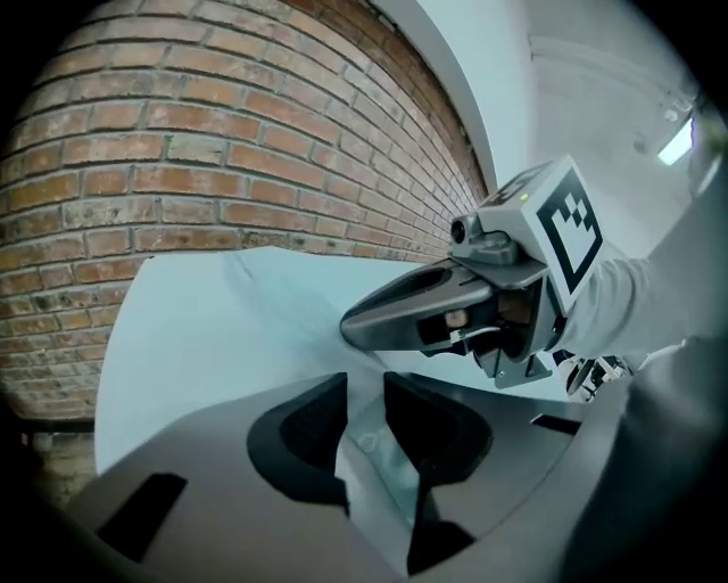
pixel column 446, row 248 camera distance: 1205 mm
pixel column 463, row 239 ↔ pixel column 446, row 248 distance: 1246 mm
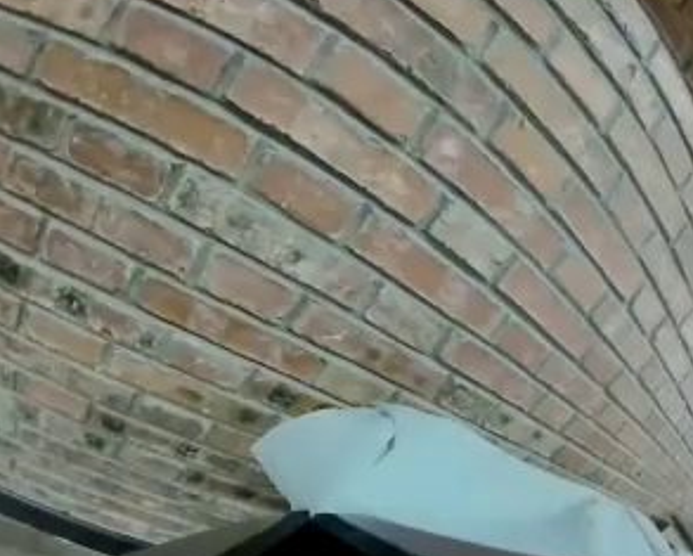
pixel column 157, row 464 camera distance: 461 mm
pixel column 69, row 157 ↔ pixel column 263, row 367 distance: 321 mm
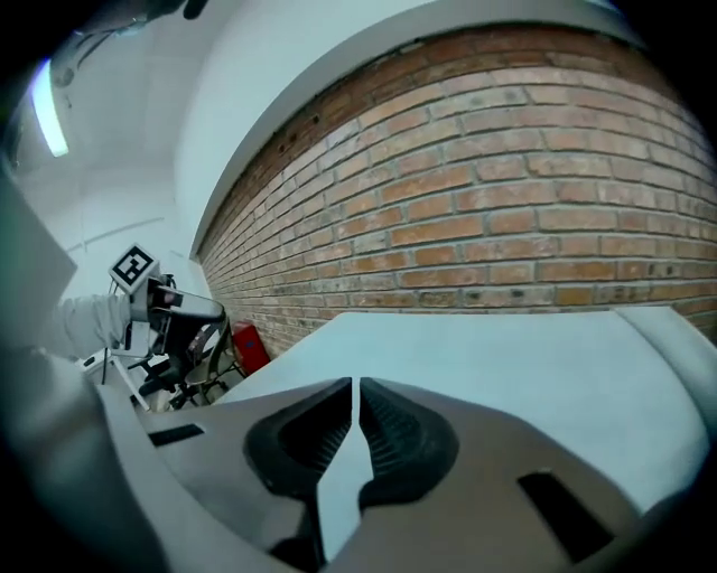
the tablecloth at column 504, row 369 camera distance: 161 mm
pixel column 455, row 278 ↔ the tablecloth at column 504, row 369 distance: 275 mm
